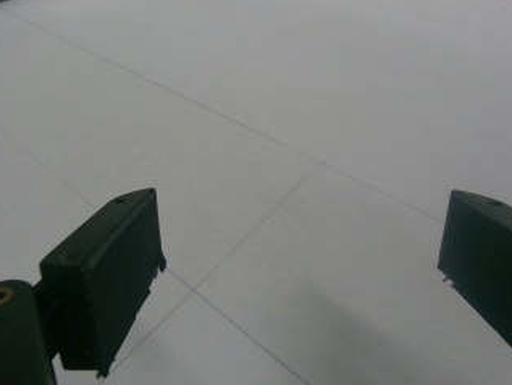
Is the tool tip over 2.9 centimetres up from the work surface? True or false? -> True.
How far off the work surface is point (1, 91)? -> 0.0 centimetres.
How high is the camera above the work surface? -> 13.0 centimetres.
